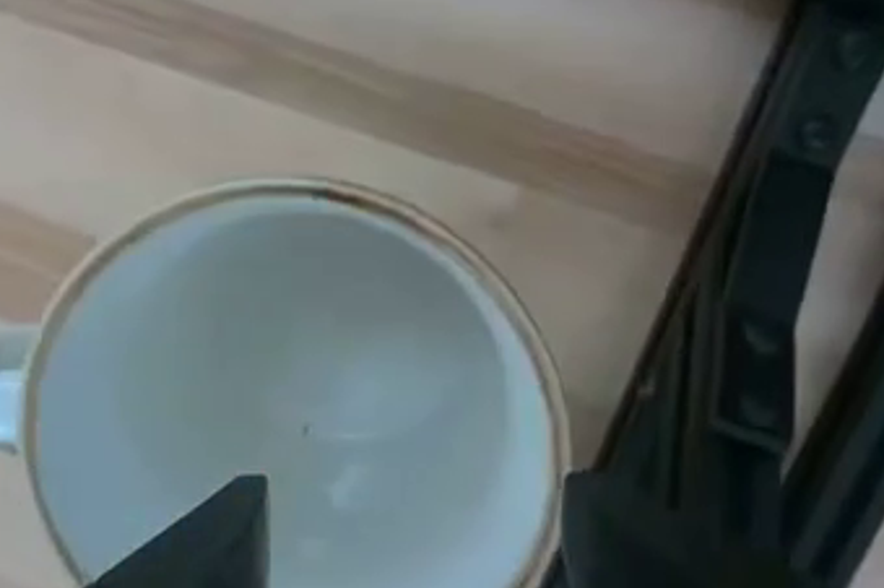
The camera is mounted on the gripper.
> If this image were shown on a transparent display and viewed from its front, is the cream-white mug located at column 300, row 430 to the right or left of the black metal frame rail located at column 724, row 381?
left
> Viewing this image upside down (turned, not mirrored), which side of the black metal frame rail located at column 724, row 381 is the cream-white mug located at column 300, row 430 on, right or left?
right
